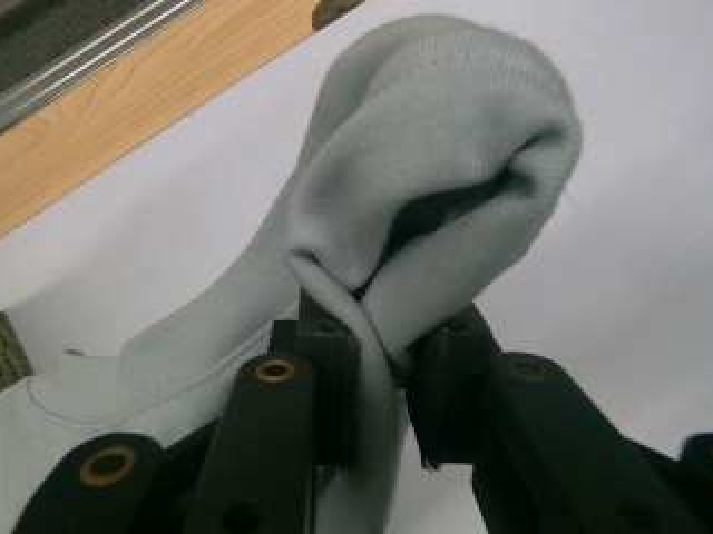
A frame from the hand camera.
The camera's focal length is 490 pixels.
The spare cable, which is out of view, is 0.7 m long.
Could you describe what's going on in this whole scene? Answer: A black gripper is pinching a pale grey-blue ribbed piece of fabric, which folds over into a loop above the jaws. The garment rests over a plain white surface. A wood-look strip and a silvery metallic strip run diagonally across the top left corner.
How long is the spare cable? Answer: 0.7 m
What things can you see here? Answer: A pale grey-blue garment, a black two-jawed gripper, a white surface, a light wood-look strip and a metallic strip are in view.
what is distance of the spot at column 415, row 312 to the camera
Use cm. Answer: 8.5
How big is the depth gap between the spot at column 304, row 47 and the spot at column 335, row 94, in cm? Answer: 27.4
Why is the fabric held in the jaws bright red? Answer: It isn't bright red; the fabric in the jaws is a pale grey-blue.
